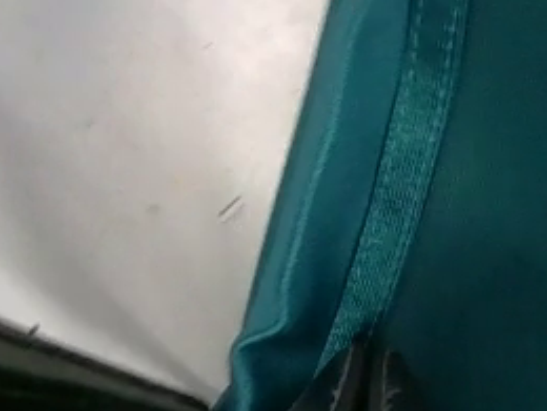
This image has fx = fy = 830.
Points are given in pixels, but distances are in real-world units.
pixel (49, 51)–pixel (310, 9) distance: 6.4 centimeters
straight-line distance pixel (453, 7) to pixel (102, 253): 9.5 centimeters
sensor-to-pixel (430, 228) distance: 14.4 centimeters
pixel (430, 228) to pixel (97, 365) dist: 6.2 centimeters
farther from lens, pixel (127, 298) or pixel (97, 365): pixel (127, 298)
